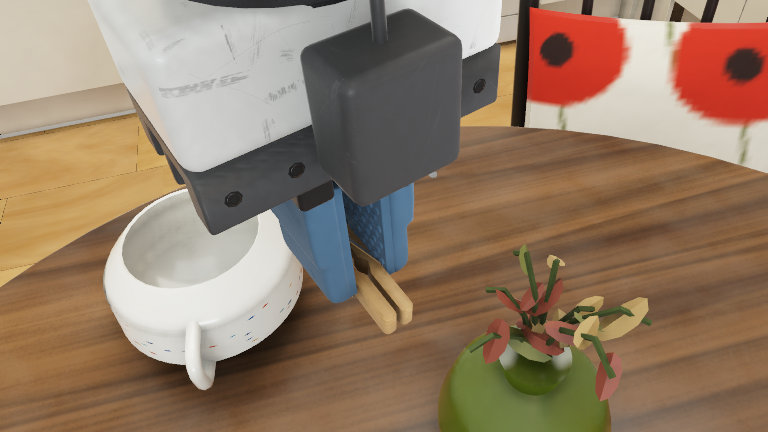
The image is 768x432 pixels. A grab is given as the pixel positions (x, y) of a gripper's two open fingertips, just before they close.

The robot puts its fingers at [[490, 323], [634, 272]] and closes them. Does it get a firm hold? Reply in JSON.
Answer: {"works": false, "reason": "misses"}

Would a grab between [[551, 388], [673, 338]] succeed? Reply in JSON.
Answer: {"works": true}

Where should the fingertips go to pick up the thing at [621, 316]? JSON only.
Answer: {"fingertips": [[528, 388], [665, 307]]}

